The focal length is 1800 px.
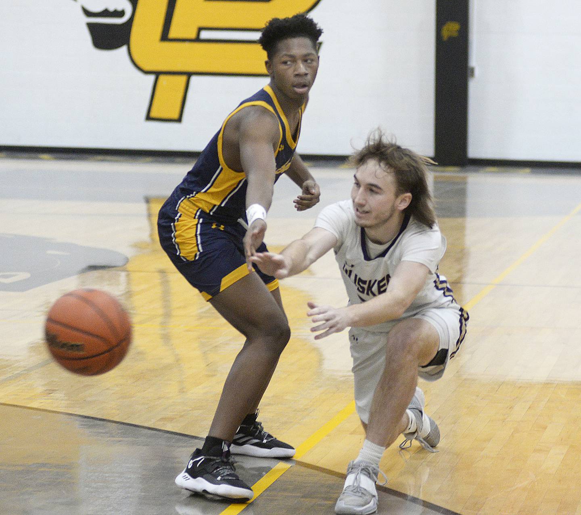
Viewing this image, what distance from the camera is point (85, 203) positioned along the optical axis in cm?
2178

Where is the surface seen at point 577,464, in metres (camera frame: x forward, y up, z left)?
(7.06, -0.81, -1.12)

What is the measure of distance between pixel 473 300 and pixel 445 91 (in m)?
14.5

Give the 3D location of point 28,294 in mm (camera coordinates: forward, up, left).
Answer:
(13094, -269, 1902)

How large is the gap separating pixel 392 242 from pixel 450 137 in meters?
20.7

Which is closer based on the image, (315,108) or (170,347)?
(170,347)

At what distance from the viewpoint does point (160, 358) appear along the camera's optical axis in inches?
397

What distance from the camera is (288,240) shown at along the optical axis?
56.4 feet

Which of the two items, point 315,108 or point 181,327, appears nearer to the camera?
point 181,327

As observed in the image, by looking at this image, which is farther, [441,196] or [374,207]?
[441,196]

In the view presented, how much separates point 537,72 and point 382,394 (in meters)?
20.4

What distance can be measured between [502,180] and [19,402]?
56.0ft

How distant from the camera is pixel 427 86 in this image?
1079 inches

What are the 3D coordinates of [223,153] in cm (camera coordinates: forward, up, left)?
(673, 39, 25)

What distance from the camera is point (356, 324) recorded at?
591cm

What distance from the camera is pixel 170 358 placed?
10.1 meters

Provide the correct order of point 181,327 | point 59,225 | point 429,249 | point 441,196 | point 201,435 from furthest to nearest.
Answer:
point 441,196 → point 59,225 → point 181,327 → point 201,435 → point 429,249

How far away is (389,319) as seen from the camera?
615 cm

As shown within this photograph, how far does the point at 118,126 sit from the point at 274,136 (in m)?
23.9

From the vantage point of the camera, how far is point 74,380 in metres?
9.23

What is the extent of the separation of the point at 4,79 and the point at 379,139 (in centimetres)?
2497

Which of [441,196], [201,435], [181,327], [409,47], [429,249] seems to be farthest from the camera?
[409,47]

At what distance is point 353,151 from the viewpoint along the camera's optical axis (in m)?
6.79
